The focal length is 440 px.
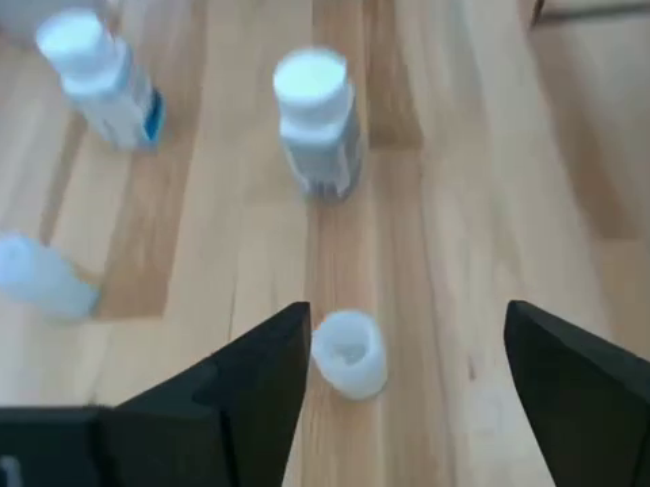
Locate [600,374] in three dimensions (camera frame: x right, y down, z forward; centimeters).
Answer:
(4.3, 2.0, 6.4)

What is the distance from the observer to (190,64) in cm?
39.1

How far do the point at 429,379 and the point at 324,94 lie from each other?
6.49 inches

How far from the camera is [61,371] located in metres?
0.278

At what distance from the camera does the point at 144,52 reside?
0.408 metres

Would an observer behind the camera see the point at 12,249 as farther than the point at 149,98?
No

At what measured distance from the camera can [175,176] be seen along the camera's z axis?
0.335 m

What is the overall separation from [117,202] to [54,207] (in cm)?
4.8

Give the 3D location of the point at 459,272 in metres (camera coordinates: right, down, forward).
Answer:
(0.083, 0.018, 0.264)

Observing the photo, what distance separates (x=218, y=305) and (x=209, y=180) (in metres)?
0.098

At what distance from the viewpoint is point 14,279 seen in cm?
24.1

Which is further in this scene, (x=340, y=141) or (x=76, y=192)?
(x=76, y=192)

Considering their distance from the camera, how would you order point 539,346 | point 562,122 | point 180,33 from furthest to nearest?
point 180,33, point 562,122, point 539,346

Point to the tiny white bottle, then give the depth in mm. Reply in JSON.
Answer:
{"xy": [348, 355], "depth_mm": 195}

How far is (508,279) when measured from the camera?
0.257 m

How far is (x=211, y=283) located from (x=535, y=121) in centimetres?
25.3

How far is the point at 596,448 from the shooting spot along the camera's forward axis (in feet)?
0.216

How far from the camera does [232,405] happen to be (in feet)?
0.205
